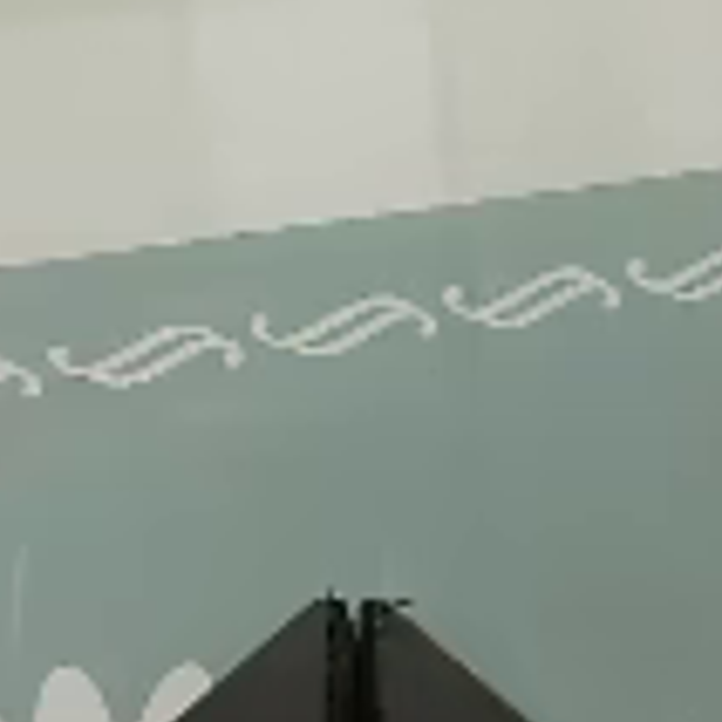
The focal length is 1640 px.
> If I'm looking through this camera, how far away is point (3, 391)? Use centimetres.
27.9 cm
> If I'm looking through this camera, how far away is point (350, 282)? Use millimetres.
288 mm
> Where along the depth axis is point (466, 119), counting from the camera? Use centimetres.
28.7 cm
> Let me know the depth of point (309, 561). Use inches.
11.6 in
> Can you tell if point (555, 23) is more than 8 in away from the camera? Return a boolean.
True
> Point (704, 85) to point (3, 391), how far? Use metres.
0.135 m
